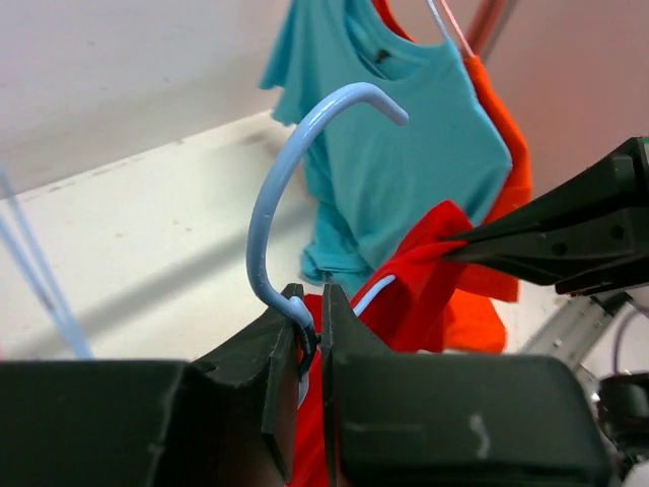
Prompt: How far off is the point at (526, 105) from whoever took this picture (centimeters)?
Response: about 65.7 cm

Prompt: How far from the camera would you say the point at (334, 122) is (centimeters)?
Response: about 62.7 cm

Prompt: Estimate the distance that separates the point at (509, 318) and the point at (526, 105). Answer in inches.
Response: about 14.2 in

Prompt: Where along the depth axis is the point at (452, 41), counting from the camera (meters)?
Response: about 0.427 m

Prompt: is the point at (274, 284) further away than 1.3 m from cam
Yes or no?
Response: no

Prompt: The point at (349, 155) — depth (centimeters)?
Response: about 60.7 cm

